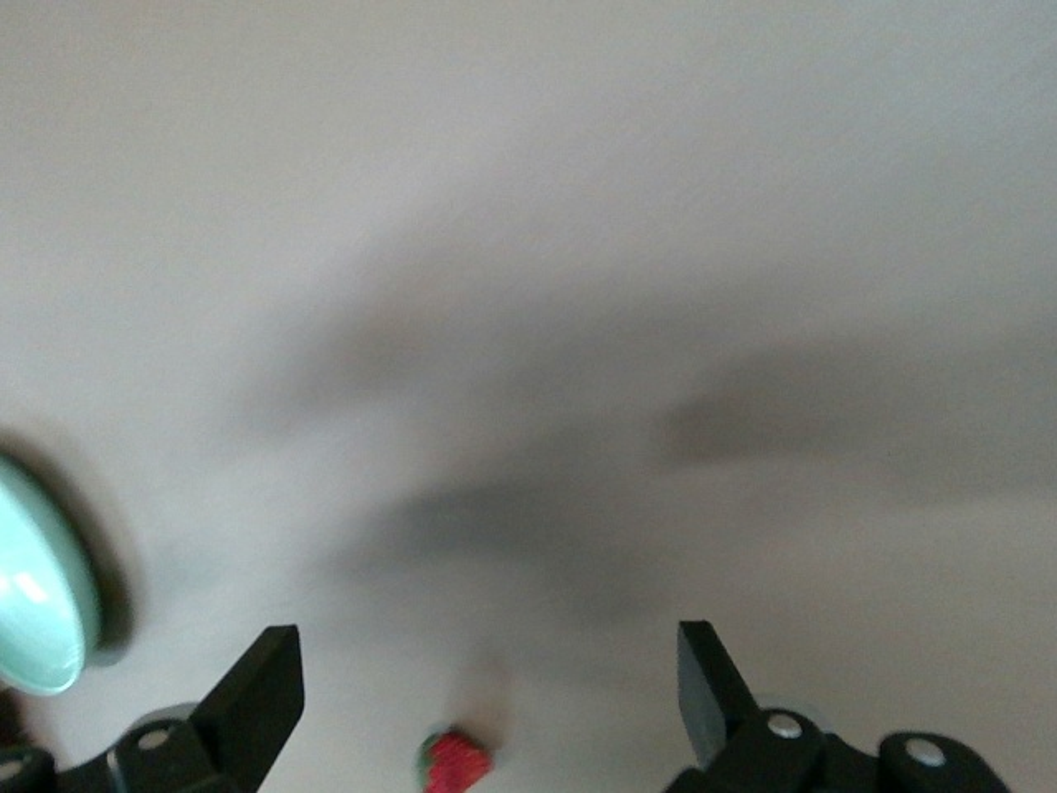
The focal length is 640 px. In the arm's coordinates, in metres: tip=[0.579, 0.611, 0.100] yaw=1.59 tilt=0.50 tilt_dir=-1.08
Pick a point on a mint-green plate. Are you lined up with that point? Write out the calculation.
Mint-green plate: at (50, 598)
Spot straight below the gripper: (607, 482)
Error right in the picture ≈ -0.401 m
Error up in the picture ≈ -0.166 m
Picture right, in the arm's axes = (cos(yaw), sin(yaw)) = (cos(1.59), sin(1.59)) = (-0.019, 1.000)
Picture up, in the arm's axes = (-sin(yaw), cos(yaw)) = (-1.000, -0.019)
Move = error right × picture right + error up × picture up = -0.401 × (-0.019, 1.000) + (-0.166) × (-1.000, -0.019) = (0.174, -0.398) m
Goal = tip + move = (0.579, 0.611) + (0.174, -0.398) = (0.753, 0.213) m
Distance to move = √(0.174² + (-0.398)²) = 0.434 m
Lined up (within 0.02 m)? 0.434 ≥ 0.02, so no
